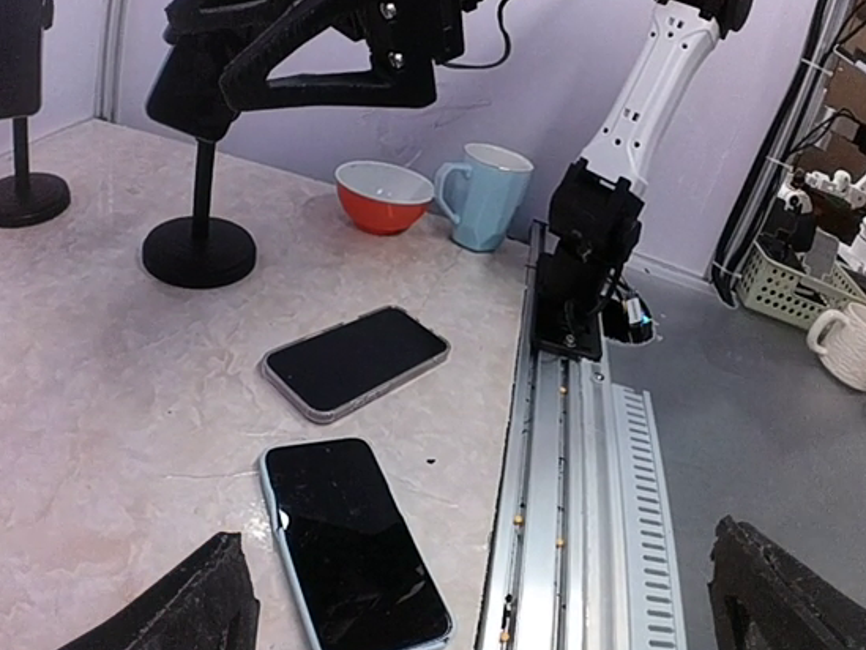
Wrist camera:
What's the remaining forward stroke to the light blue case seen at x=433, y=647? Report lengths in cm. 7.5 cm.
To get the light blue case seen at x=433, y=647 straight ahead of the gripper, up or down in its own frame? Down.
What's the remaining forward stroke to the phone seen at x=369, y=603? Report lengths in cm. 9.3 cm.
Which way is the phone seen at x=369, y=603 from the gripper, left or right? Left.
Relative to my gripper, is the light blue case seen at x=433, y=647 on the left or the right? Left.
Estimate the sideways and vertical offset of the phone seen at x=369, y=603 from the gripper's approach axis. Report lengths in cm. Left by 5.5 cm / down by 16.9 cm.
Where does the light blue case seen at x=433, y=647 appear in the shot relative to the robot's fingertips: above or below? Below.
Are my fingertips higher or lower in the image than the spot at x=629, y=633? Higher.
